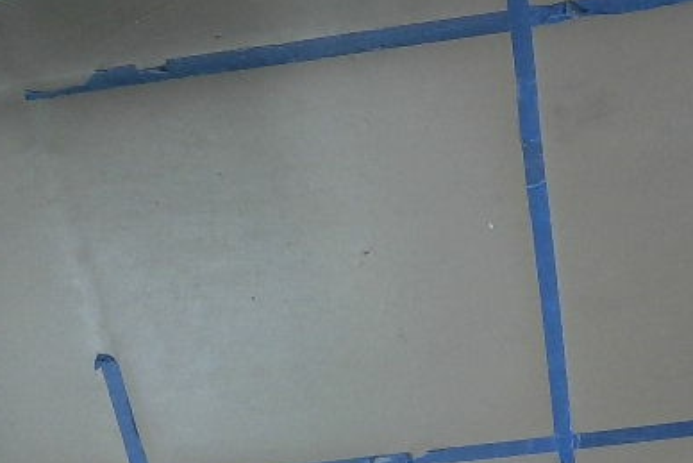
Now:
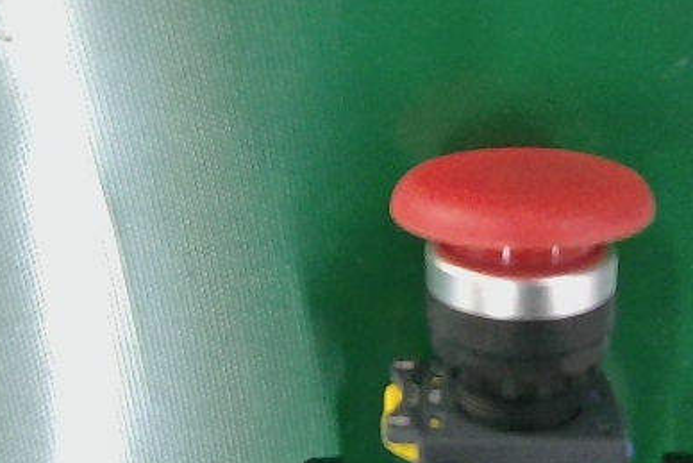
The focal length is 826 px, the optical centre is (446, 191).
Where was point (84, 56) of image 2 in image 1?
out of view
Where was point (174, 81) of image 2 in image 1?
out of view
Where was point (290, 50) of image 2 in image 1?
out of view
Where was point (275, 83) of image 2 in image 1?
out of view
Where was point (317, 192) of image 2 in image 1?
out of view
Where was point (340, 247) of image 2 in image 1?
out of view
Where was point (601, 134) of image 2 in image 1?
out of view
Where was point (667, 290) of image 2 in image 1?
out of view
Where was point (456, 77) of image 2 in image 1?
out of view
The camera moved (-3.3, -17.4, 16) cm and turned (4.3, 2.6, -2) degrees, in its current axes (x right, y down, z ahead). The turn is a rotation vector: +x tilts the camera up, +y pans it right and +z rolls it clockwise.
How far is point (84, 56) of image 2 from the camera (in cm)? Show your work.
Match in image 1: out of view, so can't triangulate
Depth ≈ 13.5 cm
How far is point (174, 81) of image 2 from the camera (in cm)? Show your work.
Match in image 1: out of view, so can't triangulate
Depth ≈ 13.6 cm
